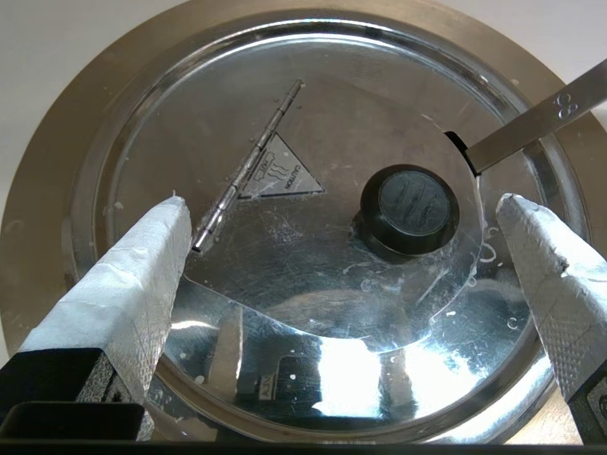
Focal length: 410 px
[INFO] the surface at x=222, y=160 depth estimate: 20.3 cm
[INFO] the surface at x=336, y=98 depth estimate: 22.1 cm
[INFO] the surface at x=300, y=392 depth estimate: 16.0 cm
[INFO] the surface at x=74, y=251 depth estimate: 17.8 cm
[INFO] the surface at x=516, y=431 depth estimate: 15.6 cm
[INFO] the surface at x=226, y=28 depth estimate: 23.1 cm
